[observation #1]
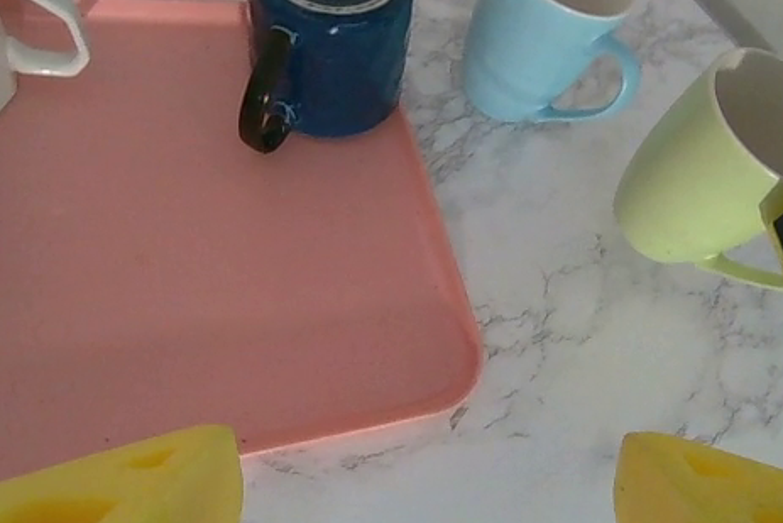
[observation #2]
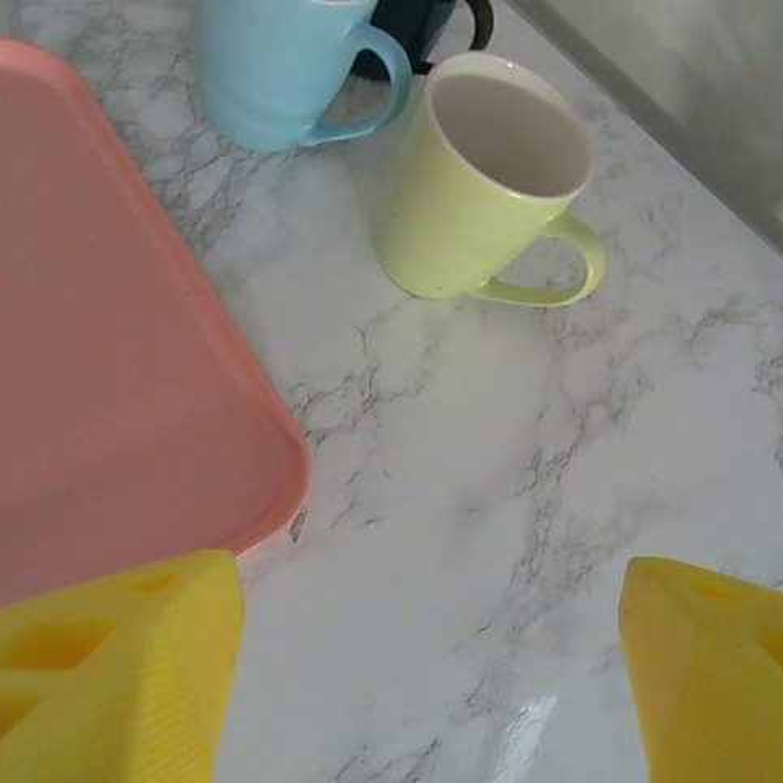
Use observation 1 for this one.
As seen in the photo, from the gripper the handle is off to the left.
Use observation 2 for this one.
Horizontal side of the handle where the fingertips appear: left
